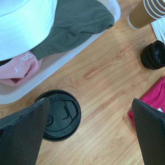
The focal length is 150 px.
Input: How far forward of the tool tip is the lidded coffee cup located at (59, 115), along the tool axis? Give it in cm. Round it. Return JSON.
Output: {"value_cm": 4}
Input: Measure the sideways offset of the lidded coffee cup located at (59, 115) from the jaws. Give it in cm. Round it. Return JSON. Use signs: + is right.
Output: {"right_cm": -5}
